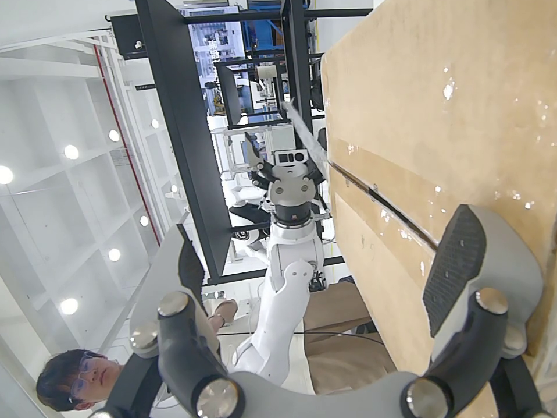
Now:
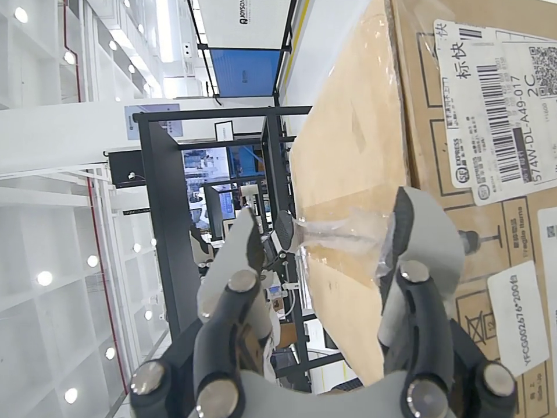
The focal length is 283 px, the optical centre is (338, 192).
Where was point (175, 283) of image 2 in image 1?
[194, 178]
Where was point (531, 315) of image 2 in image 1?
out of view
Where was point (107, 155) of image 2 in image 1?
[109, 20]
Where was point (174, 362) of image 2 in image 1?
on the gripper
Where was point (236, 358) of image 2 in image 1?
on the gripper
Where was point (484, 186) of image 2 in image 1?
out of view
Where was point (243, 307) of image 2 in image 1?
on the gripper
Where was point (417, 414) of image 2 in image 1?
on the gripper
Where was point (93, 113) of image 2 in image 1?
out of view
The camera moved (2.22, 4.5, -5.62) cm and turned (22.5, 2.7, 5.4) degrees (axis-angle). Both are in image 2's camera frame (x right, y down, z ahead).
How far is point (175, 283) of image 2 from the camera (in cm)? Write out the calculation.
Match in image 1: (194, 178)
Lens distortion: small
Corrected for the turn = (194, 178) rotated by (-22.5, -2.7, -5.4) degrees = (170, 311)
Disparity in y = 311 - 283 = 28 px
Pixels from centre = 311 - 192 = 119 px
Depth = (focal length · move down - pixels from centre · move ahead) / disparity = (283 · 4.5 - 119 · (-5.62)) / 28 = (1273.5 - (-668.78)) / 28 = 1942.28 / 28 = 69.4 cm
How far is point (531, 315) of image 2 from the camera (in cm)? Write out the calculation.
Match in image 1: out of view, so can't triangulate
Estimated depth ≈ 13.0 cm
